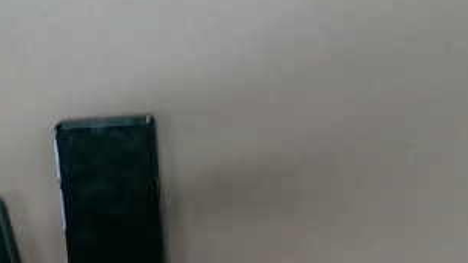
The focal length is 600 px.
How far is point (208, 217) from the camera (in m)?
0.444
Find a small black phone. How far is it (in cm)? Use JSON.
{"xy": [108, 153], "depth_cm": 41.9}
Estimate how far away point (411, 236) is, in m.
0.444
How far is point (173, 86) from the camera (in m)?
0.421
